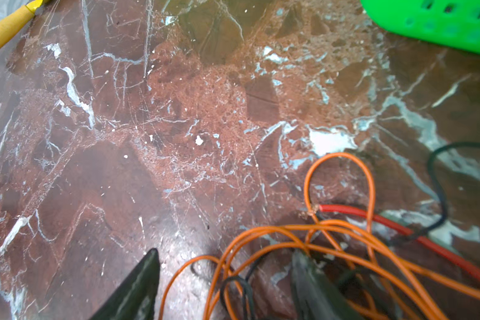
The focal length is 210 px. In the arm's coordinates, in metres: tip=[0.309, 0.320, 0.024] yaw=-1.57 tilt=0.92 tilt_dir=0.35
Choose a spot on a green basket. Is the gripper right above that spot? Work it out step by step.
Green basket: pixel (450, 0)
Going straight down, the gripper lands at: (234, 254)
Offset right in the picture: about 0.097 m
Offset up in the picture: about 0.081 m
Picture right, in the arm's axes = (cos(yaw), sin(yaw)) = (cos(-1.57), sin(-1.57)) = (0.001, -1.000)
Picture up, in the arm's axes = (-sin(yaw), cos(yaw)) = (1.000, 0.001)
Move = offset right * picture right + offset up * picture up = 0.097 * (0.001, -1.000) + 0.081 * (1.000, 0.001) = (0.081, -0.097) m
New position = tip + move = (0.309, 0.320) + (0.081, -0.097) = (0.390, 0.223) m
Length of the move = sqrt(0.081^2 + (-0.097)^2) = 0.126 m
Lined up (within 0.02 m)? 0.126 >= 0.02, so no
